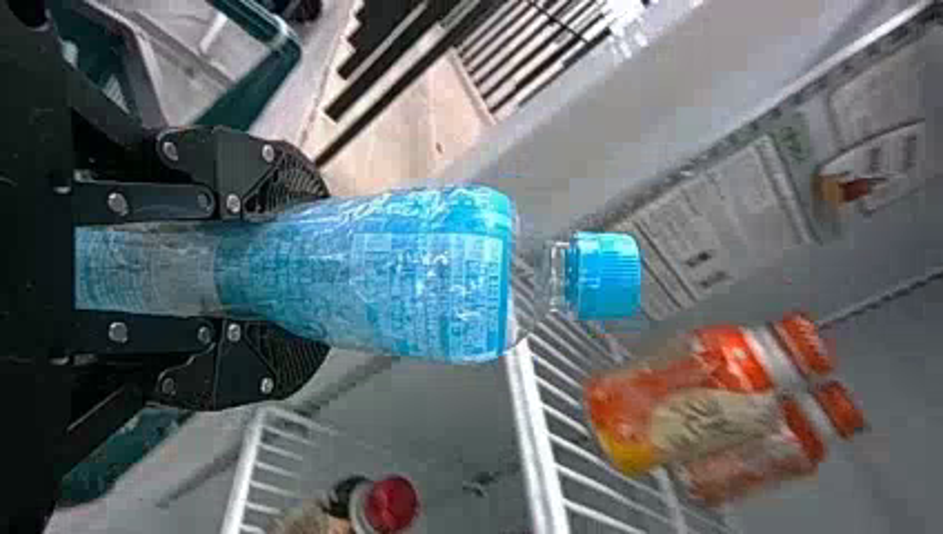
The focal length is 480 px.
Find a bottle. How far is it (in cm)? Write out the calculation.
Location: (688, 403)
Opposite edges: (592, 428), (829, 349)
Size in pixels = √((829 - 592)² + (428 - 349)²) = 250 px
Physical size ≈ 12.9 cm
Depth = focal length × physical size / size in pixels = 480 × 12.9 / 250 = 24.8 cm
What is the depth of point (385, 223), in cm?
14.2
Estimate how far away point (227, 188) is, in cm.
13.6
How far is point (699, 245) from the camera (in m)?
0.377
